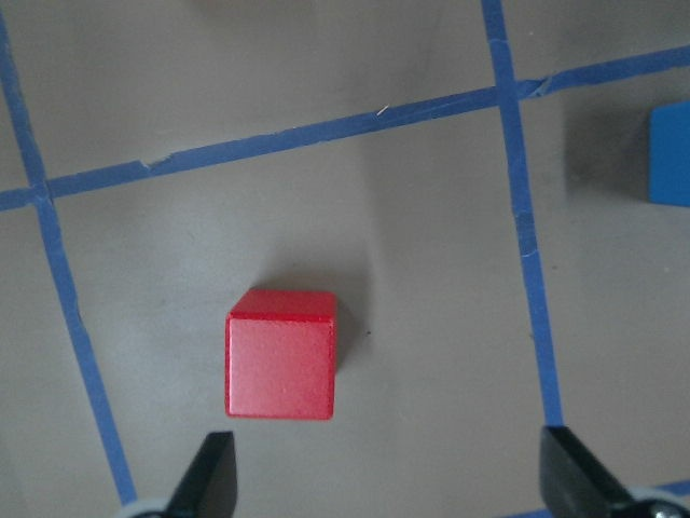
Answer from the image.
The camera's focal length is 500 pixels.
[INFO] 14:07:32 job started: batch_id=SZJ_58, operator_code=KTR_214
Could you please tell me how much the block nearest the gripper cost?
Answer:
Sorry, the photo can't tell me that.
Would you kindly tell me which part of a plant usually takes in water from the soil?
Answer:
The roots usually take in water from the soil.
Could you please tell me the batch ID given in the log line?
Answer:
The batch ID is SZJ_58.
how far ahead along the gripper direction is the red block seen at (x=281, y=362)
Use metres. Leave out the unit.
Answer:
0.068
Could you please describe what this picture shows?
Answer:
A gripper's two dark fingertips reach in from the bottom of the view over a grey surface marked with a grid of blue tape, with a red block in one square and part of a blue block at the right edge.
